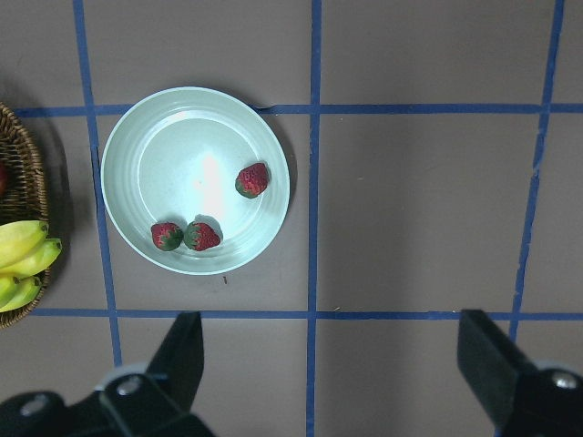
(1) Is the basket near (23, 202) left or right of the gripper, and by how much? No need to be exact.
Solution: 32 cm left
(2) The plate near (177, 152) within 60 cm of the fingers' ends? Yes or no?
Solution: Yes
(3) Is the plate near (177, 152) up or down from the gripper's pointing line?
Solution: Up
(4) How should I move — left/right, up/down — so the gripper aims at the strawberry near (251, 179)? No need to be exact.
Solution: 7 cm left / 2 cm up
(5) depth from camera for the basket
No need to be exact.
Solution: Around 47 cm
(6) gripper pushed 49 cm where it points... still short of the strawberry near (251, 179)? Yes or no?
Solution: No
